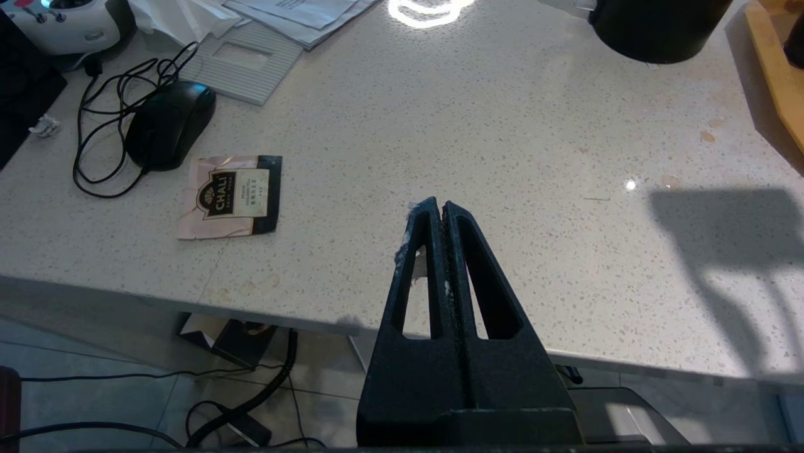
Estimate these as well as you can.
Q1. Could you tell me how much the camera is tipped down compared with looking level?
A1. about 61°

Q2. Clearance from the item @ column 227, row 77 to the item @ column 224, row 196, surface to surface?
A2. about 3.1 inches

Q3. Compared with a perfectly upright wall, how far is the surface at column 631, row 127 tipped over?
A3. about 90°

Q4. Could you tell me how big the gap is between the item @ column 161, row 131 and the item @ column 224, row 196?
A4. about 0.4 inches

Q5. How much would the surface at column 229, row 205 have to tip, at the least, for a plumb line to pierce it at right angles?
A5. about 9°

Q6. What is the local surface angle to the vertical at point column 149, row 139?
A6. about 71°

